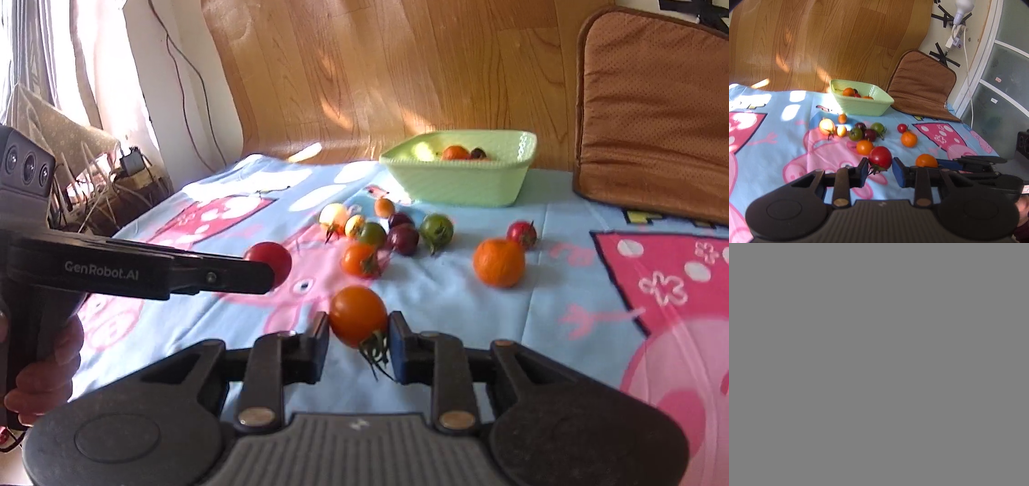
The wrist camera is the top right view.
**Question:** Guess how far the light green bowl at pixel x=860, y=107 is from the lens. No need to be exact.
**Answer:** 35 centimetres

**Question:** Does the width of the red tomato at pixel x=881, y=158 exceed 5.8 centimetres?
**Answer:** no

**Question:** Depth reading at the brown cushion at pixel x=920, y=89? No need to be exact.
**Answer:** 61 centimetres

